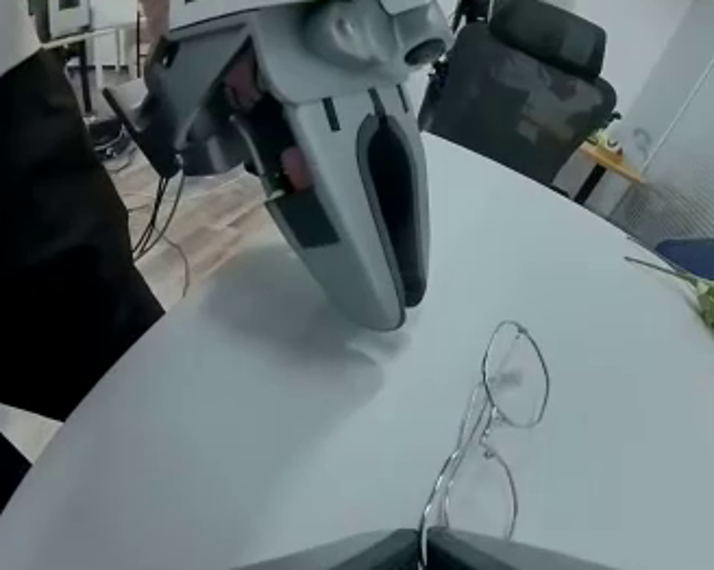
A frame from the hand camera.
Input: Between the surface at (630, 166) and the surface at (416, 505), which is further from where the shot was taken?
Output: the surface at (630, 166)
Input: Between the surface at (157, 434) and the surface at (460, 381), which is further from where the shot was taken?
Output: the surface at (460, 381)
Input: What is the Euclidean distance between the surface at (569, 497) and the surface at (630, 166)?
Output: approximately 221.9 centimetres
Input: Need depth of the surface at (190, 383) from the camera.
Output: approximately 14.4 centimetres
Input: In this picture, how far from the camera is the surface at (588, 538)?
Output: approximately 10.2 centimetres
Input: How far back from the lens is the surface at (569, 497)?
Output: approximately 11.9 centimetres
